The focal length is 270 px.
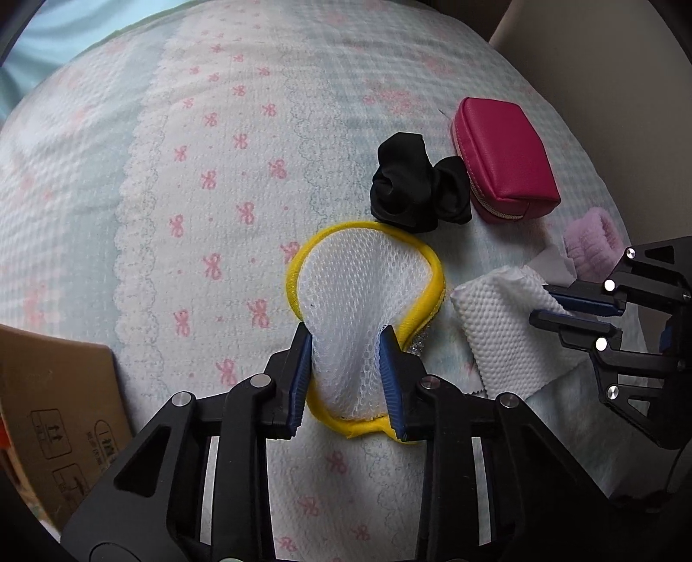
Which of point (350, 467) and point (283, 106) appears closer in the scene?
point (350, 467)

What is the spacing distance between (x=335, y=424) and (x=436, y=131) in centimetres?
22.4

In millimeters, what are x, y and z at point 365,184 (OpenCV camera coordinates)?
(13, -53, 170)

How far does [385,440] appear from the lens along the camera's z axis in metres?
0.126

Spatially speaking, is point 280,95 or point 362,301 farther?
point 280,95

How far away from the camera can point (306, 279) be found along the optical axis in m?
0.120

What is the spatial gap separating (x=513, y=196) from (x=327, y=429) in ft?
0.596

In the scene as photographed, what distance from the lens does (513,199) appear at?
148 millimetres

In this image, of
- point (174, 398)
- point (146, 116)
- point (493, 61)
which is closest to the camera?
point (174, 398)

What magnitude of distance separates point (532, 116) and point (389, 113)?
225 mm

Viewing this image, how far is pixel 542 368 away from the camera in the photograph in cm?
13.4

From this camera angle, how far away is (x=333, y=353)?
10.9 centimetres

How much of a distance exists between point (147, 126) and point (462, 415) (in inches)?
11.08

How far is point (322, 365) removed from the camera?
0.352 ft

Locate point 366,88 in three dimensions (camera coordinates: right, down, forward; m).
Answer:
(0.018, -0.159, 0.202)

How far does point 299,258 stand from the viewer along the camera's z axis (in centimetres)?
13.1

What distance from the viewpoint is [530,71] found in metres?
0.389
